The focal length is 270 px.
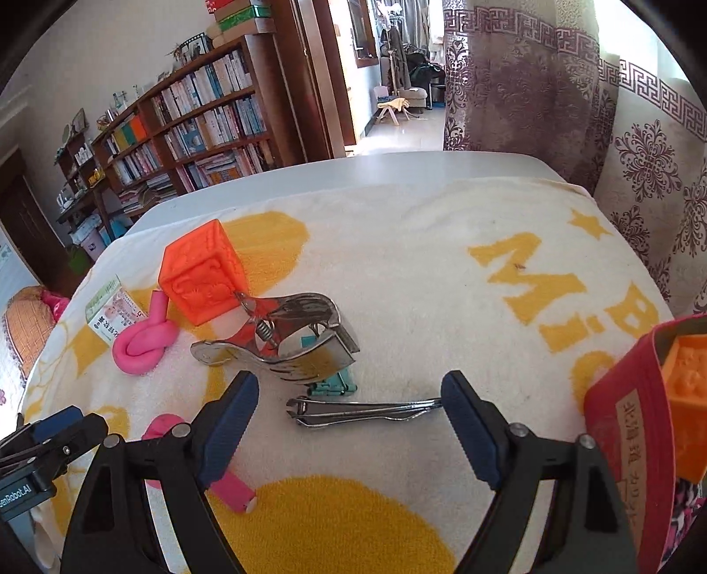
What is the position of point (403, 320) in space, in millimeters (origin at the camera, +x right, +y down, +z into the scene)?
(33, 11, 160)

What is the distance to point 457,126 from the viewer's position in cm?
38.8

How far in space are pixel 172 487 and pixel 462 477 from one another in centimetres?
11.2

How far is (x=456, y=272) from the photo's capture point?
17.7cm

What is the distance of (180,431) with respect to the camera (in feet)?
0.218

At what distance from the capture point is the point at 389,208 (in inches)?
9.69

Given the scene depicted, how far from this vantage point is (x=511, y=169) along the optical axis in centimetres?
28.6

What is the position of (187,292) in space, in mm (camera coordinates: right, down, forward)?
(-115, -7, 170)

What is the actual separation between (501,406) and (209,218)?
368mm

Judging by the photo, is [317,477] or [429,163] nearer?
[317,477]

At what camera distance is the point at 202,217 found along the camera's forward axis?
32.4cm

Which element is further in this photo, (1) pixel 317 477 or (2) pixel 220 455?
(1) pixel 317 477

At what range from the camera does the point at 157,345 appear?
0.530 ft

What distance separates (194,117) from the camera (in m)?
1.011

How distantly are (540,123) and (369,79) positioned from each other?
127.67 inches

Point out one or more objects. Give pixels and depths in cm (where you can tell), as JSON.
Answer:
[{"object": "patterned curtain", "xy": [641, 177]}, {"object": "small teal clip", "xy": [336, 387], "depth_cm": 13.1}, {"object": "steel nail clipper", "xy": [367, 409], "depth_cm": 12.1}, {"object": "large metal spring clamp", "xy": [287, 340], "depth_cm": 13.0}, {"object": "red container", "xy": [628, 424]}, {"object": "grey table", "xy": [398, 166], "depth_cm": 32.6}]

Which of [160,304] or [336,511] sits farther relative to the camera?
[160,304]

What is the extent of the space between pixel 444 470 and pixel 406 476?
0.018 metres
